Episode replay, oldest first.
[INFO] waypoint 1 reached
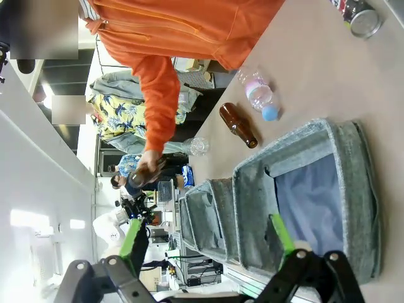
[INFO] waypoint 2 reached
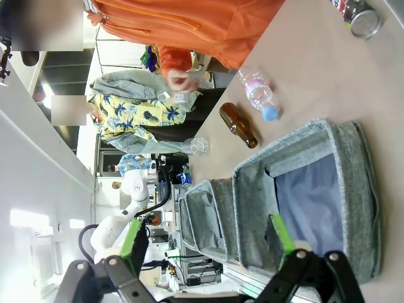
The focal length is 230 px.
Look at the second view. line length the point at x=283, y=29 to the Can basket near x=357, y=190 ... 37.3 centimeters
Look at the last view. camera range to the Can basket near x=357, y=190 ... 20.8 centimeters
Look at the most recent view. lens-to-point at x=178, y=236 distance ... 225.0 centimeters
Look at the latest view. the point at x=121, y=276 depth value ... 8.3 centimeters
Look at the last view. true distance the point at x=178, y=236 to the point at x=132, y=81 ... 164.7 centimeters
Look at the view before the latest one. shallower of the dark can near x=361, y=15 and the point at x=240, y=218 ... the dark can near x=361, y=15
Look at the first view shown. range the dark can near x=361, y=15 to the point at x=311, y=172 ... 26.1 centimeters
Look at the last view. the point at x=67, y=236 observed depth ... 323.5 centimeters
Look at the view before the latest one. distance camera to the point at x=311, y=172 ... 35.6 centimeters
